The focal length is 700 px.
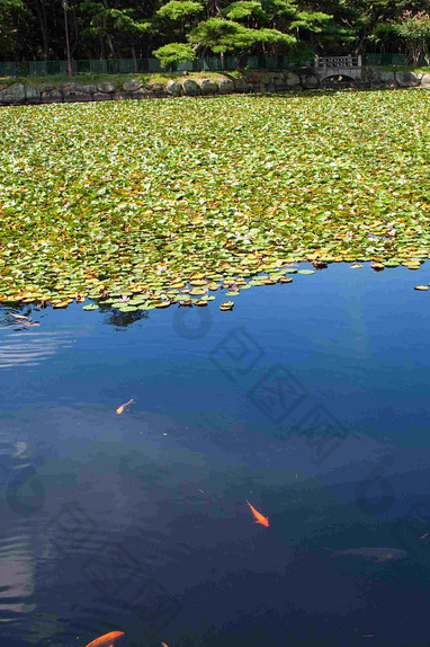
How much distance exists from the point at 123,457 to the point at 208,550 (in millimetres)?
1004

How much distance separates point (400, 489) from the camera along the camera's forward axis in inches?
143

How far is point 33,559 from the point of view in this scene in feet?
10.9

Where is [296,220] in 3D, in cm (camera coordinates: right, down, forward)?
(102, -127, 877)

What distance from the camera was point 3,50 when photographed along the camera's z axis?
33428mm

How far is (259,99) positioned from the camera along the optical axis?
93.8 feet

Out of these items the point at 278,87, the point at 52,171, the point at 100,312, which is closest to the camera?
the point at 100,312

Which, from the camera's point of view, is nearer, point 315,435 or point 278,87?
point 315,435

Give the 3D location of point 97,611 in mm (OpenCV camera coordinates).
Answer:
(-500, 1228, 2964)

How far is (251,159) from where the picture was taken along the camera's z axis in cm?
1321

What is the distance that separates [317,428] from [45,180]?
28.5 feet

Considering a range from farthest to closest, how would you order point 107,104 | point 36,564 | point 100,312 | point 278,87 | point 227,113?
1. point 278,87
2. point 107,104
3. point 227,113
4. point 100,312
5. point 36,564

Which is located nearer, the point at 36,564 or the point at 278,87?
the point at 36,564

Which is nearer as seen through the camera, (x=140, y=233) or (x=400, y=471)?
(x=400, y=471)

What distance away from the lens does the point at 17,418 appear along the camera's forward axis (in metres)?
4.63

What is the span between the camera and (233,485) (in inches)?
149

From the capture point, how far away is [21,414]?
185 inches

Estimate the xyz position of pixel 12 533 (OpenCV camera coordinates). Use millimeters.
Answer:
(-1006, 1052, 3518)

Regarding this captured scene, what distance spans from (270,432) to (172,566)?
1.30 meters

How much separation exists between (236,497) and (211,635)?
3.13 ft

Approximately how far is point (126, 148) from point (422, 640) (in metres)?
13.7

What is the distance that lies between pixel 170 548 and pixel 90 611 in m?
0.50

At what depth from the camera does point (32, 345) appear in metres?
5.79
